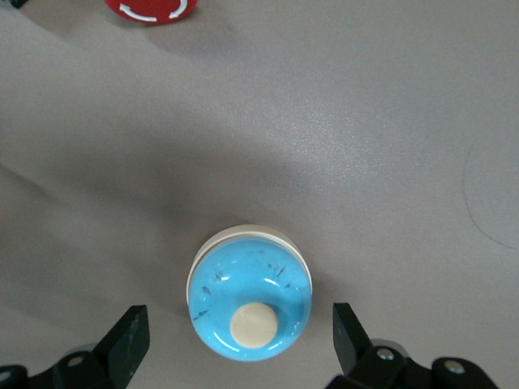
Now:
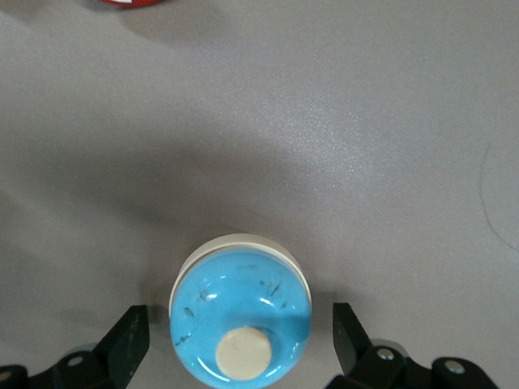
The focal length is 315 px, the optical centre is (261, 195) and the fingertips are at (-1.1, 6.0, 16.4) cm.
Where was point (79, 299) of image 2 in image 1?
[104, 282]
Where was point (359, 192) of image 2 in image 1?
[355, 188]
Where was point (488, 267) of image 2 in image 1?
[470, 256]
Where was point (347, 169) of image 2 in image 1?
[344, 168]
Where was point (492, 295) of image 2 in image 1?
[474, 281]
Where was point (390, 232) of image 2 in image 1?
[382, 225]
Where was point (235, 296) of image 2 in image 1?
[246, 277]
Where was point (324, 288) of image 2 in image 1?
[323, 273]
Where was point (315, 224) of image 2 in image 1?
[315, 217]
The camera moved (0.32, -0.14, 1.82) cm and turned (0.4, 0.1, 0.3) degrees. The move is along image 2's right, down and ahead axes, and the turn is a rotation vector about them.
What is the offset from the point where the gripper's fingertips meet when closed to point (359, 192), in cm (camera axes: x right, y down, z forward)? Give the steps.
Match in image 1: (355, 188)
Lens distortion: small
Without the rotation = (355, 188) rotated by (-0.4, -0.1, -0.3) degrees = (354, 190)
Disparity in x = 354 − 359 = -5 px, too small to triangulate
Depth by eye ≈ 14.6 cm
Right of the camera = (x − centre x) × depth / focal length = (359 − 261) × 14.6 / 315 = 4.5 cm
Down from the camera = (y − centre y) × depth / focal length = (192 − 195) × 14.6 / 315 = -0.1 cm
Offset = (right, down, depth) − fingertips = (4.5, -0.1, 14.6) − (-1.1, 6.0, 16.4) = (5.6, -6.1, -1.8) cm
Would closing now pinch that exact spot? no
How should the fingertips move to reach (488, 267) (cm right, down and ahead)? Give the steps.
Match in image 1: (470, 256)
Lens distortion: small
Without the rotation = (470, 256) rotated by (-0.4, -0.1, -0.3) degrees = (470, 257)
Disparity in x = 470 − 488 = -18 px
Pixels from centre = 470 − 261 = 209 px
Depth = (focal length × move right − pixels from centre × move ahead) / disparity = (315 × 0.32 − 209 × 1.82) / (-18) = (100.8 − 380.38) / (-18) = -279.58 / (-18) = 15.5 cm
Right of the camera = (x − centre x) × depth / focal length = (488 − 261) × 15.5 / 315 = 11.2 cm
Down from the camera = (y − centre y) × depth / focal length = (267 − 195) × 15.5 / 315 = 3.5 cm
Offset = (right, down, depth) − fingertips = (11.2, 3.5, 15.5) − (-1.1, 6.0, 16.4) = (12.3, -2.5, -0.9) cm
Would closing now pinch that exact spot? no
